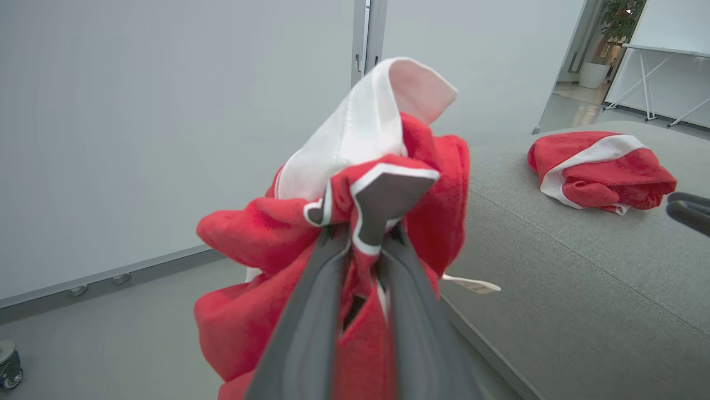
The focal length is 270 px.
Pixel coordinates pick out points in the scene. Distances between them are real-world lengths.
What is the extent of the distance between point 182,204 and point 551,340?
0.704 metres

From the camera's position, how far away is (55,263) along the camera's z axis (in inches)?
19.80

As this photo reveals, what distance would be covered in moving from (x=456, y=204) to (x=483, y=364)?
592 mm

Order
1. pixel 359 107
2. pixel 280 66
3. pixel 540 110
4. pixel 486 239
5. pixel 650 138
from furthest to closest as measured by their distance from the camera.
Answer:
pixel 540 110
pixel 650 138
pixel 280 66
pixel 486 239
pixel 359 107

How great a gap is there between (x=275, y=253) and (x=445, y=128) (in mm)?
917

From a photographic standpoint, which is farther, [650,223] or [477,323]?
[477,323]

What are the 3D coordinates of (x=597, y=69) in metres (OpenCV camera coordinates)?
(3.243, -1.637, 3.514)

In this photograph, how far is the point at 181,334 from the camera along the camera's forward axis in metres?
0.541

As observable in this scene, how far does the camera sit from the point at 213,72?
507 mm

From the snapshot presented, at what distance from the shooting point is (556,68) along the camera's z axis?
1.102 m

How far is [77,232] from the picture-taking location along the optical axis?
503 millimetres

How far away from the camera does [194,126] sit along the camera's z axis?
1.742 feet

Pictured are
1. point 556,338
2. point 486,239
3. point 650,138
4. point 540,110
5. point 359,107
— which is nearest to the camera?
point 359,107

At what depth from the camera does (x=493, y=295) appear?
419mm

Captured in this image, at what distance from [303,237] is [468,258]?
0.425 m

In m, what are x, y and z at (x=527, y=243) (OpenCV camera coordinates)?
(0.243, 0.074, 0.382)

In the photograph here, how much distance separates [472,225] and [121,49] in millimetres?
640

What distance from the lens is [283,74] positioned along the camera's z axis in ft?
1.881

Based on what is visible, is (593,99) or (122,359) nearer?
(122,359)

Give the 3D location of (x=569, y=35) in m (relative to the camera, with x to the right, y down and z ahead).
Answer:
(0.849, -0.617, 1.042)

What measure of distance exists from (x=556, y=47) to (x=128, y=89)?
1364 millimetres

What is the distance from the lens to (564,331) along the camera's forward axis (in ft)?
1.111

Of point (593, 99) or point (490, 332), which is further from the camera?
point (593, 99)
